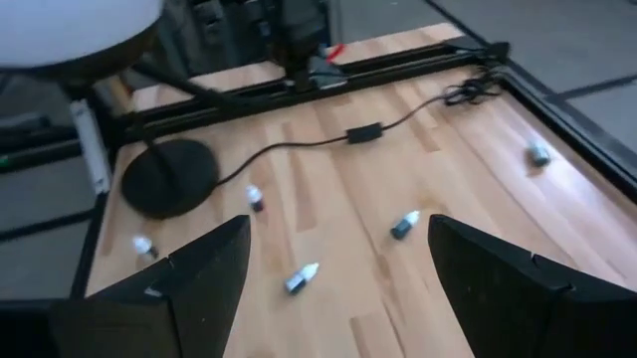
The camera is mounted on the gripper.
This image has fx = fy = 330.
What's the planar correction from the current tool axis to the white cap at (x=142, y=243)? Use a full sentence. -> In the wrist camera view, aligning the jaws with the white cap at (x=142, y=243) takes a move of 23.5 cm to the left and 16.9 cm down.
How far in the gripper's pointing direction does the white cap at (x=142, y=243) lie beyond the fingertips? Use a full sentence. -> The white cap at (x=142, y=243) lies ahead of the gripper tips, along the gripper axis, by 26.0 cm.
